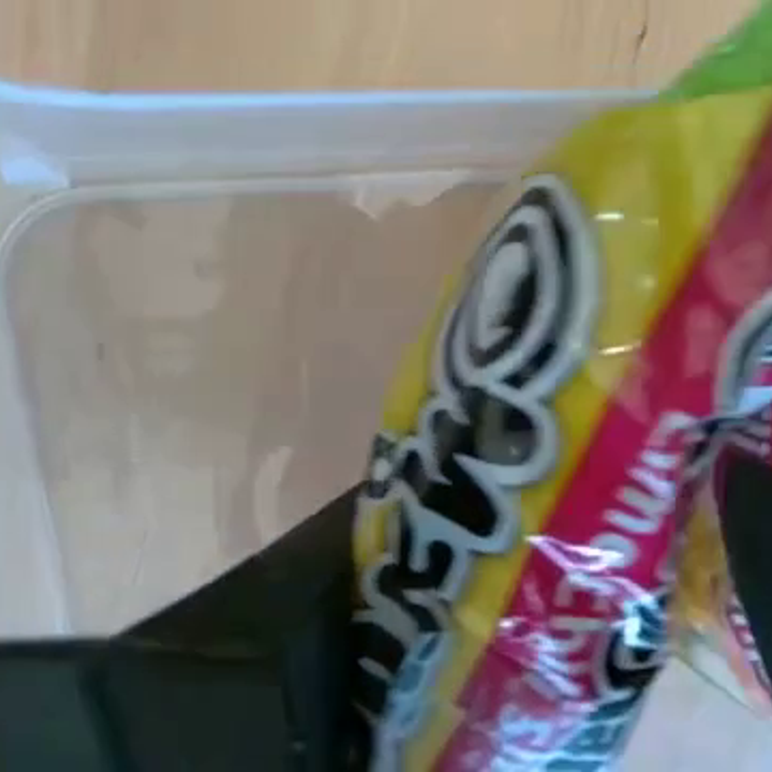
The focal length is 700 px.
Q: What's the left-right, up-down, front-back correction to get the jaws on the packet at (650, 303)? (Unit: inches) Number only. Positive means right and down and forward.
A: +0.2, -1.5, -1.1
